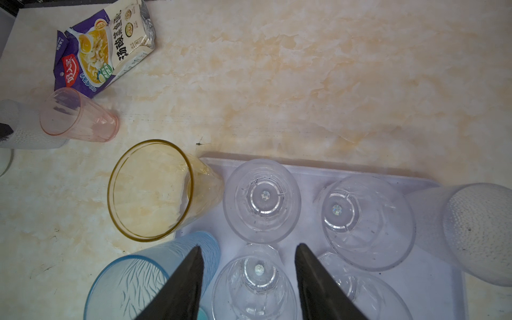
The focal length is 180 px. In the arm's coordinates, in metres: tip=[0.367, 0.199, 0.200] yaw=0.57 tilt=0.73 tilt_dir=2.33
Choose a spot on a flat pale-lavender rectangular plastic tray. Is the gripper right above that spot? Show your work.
Flat pale-lavender rectangular plastic tray: at (432, 271)
Going straight down, the gripper lands at: (267, 219)
Gap right in the picture ≈ 0.209 m
Gap up in the picture ≈ -0.059 m
Picture right, in the arm's axes = (cos(yaw), sin(yaw)) = (cos(0.57), sin(0.57)) = (0.842, 0.540)
Picture up, in the arm's axes = (-sin(yaw), cos(yaw)) = (-0.540, 0.842)
Move = gap right × picture right + gap up × picture up = 0.209 × (0.842, 0.540) + (-0.059) × (-0.540, 0.842) = (0.208, 0.063) m
New position = tip + move = (0.367, 0.199) + (0.208, 0.063) = (0.575, 0.262) m
Length of the move = √(0.208² + 0.063²) = 0.217 m
Lined up (within 0.02 m)? 0.217 ≥ 0.02, so no
